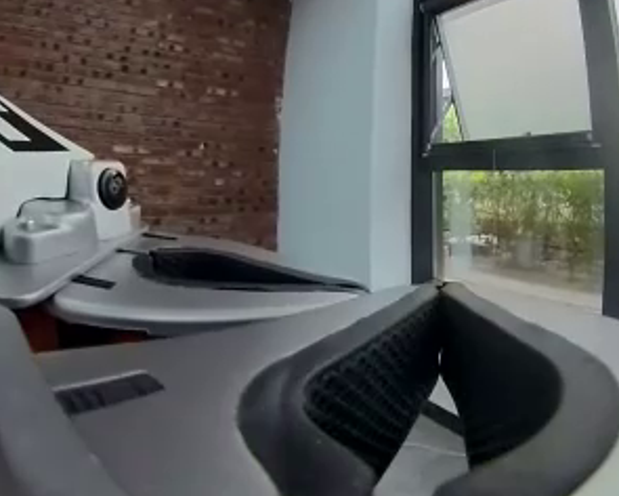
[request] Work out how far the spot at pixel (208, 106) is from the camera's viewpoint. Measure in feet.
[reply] Its depth is about 6.8 ft.
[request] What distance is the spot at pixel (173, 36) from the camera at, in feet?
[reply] It's 6.1 ft away.
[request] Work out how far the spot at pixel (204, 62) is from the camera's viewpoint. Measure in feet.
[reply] About 6.5 ft.
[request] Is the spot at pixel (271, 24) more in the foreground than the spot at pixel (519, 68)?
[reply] no
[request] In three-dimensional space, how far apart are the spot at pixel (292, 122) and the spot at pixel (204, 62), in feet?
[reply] ~2.4 ft
